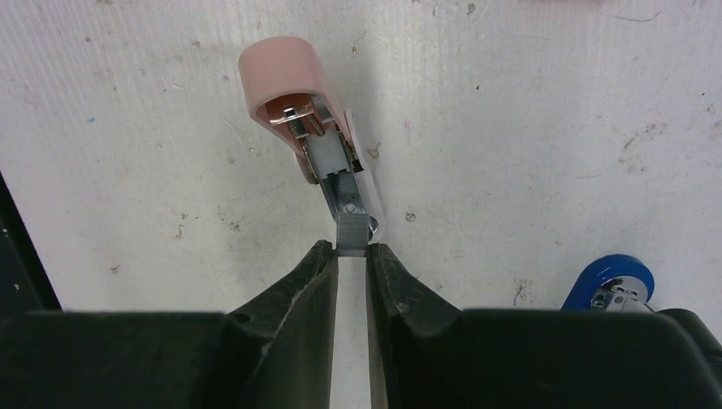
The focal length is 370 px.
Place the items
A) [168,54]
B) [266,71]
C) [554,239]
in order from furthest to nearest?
1. [554,239]
2. [168,54]
3. [266,71]

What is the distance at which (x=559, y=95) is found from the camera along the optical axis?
162 mm

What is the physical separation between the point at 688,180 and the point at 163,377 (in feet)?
0.75

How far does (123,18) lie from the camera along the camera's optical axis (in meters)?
0.15

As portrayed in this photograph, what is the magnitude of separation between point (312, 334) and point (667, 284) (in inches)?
8.56

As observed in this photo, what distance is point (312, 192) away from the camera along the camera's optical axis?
0.18 meters

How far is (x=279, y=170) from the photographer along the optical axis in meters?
0.17

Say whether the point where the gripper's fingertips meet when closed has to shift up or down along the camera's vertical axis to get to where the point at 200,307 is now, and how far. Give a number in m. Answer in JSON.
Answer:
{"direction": "down", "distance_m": 0.038}

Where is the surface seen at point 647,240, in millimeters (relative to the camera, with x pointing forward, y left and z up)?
(187, -148, -19)

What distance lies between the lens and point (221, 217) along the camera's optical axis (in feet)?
0.60

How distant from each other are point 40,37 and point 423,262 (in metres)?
0.20

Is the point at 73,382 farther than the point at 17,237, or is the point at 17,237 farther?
the point at 17,237

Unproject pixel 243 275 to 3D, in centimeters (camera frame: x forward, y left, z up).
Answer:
(19.4, 6.0, -3.8)

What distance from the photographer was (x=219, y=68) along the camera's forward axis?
0.16 metres

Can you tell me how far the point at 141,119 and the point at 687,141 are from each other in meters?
0.25

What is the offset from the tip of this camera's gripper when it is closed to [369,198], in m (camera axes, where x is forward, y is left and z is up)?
(0.004, -0.008, 0.021)

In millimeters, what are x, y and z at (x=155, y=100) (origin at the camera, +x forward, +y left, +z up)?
(163, 90, 46)

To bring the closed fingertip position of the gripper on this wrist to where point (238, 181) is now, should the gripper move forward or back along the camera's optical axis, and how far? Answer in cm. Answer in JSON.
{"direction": "forward", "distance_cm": 2.7}

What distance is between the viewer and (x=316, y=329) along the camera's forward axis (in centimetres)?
7.3

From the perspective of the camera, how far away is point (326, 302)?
92 mm

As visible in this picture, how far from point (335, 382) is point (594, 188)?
17.6cm

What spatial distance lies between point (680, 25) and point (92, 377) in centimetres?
21.7

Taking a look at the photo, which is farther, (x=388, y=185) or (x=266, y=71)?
(x=388, y=185)

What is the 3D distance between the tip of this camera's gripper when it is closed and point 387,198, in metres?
0.04

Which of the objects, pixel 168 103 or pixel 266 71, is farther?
pixel 168 103

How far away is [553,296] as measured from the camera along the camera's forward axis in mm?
199

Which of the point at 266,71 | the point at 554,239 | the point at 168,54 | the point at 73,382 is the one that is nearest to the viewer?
the point at 73,382
